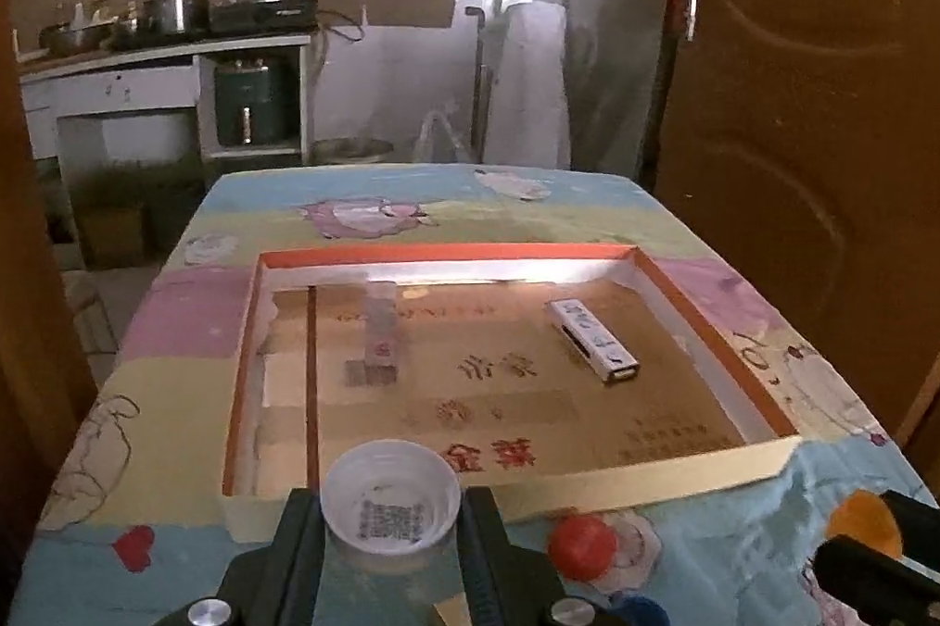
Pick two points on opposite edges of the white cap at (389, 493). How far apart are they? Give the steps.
Actual size ≈ 2.9 cm
Edge pixels: (371, 441), (412, 558)
Apparent size = √((412 − 371)² + (558 − 441)²) = 124 px
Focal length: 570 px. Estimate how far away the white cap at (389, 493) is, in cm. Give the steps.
Depth = focal length × actual size ÷ apparent size = 570 × 2.9 ÷ 124 = 13.3 cm
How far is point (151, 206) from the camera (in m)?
1.83
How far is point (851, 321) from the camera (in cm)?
58.2
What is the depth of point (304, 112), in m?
1.61
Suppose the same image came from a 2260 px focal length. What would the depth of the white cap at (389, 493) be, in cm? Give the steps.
Depth = focal length × actual size ÷ apparent size = 2260 × 2.9 ÷ 124 = 52.9 cm
